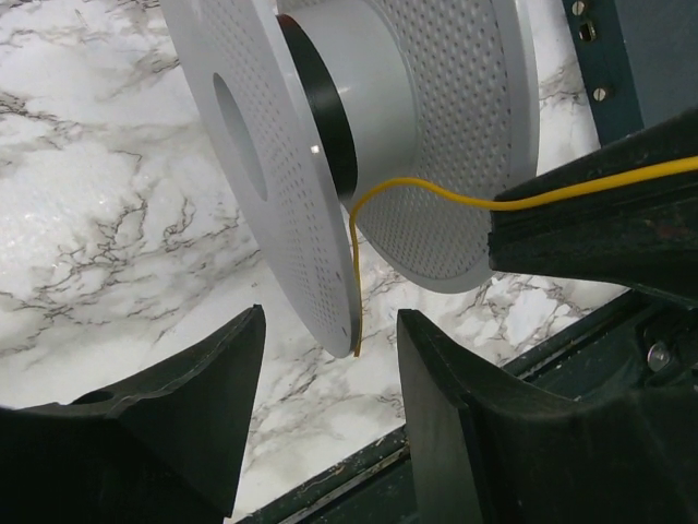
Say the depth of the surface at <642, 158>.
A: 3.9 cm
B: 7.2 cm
B
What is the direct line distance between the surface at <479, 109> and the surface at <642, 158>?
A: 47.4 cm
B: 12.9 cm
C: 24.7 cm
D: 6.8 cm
D
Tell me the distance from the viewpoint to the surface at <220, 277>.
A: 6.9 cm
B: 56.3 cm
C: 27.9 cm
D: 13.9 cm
C
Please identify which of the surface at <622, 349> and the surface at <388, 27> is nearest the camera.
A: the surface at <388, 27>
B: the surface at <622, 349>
A
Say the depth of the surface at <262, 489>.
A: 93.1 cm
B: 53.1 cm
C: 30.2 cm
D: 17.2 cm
C
